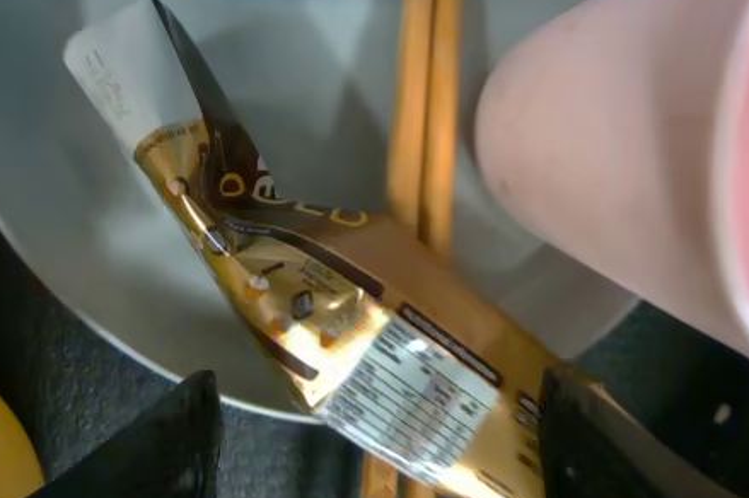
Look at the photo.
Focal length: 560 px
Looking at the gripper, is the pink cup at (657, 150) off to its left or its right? right
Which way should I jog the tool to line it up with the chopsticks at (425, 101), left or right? right
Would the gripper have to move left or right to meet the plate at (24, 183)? left
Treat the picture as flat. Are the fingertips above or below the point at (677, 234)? below
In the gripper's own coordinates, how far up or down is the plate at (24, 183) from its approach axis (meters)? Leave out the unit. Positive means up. 0.026
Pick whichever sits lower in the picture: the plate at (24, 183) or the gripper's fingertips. the gripper's fingertips
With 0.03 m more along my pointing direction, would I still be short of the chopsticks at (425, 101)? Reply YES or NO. YES
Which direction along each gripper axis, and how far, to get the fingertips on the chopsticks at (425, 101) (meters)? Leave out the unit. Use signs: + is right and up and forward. (0.011, 0.035, 0.061)
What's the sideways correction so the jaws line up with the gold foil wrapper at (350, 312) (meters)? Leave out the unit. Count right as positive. -0.005
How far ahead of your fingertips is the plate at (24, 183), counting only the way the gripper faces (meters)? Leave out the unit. 0.033
